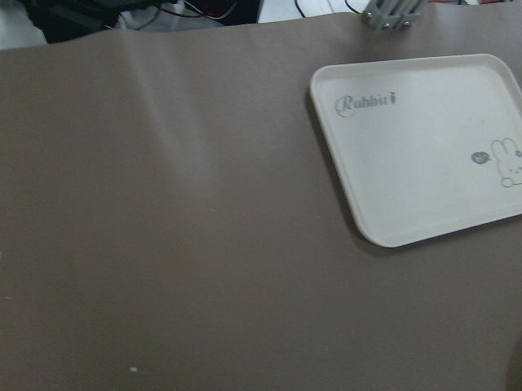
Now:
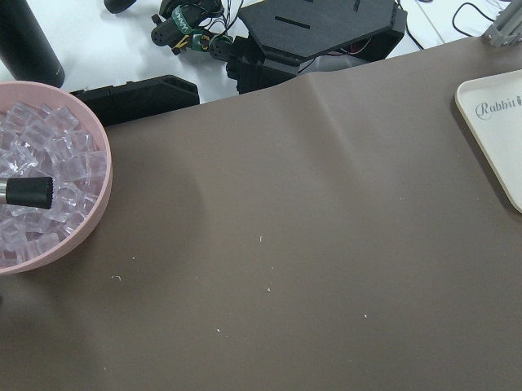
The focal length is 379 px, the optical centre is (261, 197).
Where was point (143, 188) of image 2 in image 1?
out of view
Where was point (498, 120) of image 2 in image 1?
[362, 120]
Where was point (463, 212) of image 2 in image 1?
[294, 232]
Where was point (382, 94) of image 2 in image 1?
[218, 73]
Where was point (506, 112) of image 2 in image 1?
[373, 111]
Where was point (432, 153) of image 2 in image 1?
[269, 154]
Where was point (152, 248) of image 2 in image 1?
out of view
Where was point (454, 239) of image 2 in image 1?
[275, 267]
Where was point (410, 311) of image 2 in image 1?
[195, 364]
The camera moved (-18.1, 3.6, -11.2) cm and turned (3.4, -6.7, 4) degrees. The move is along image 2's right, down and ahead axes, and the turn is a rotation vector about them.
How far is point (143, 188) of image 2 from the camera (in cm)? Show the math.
Match in image 1: out of view, so can't triangulate
Estimated depth ~ 45.8 cm
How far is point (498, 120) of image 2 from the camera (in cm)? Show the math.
Match in image 1: (362, 120)
Lens distortion: small
Corrected for the turn = (362, 120) rotated by (-3.4, 6.7, -4) degrees = (405, 132)
Parallax in x = 405 - 498 = -93 px
Pixels from centre = 405 - 261 = 144 px
Depth = (focal length * move right - pixels from centre * move ahead) / parallax = (379 * (-18.1) - 144 * (-11.2)) / (-93) = (-6859.9 - (-1612.8)) / (-93) = -5247.1 / (-93) = 56.4 cm
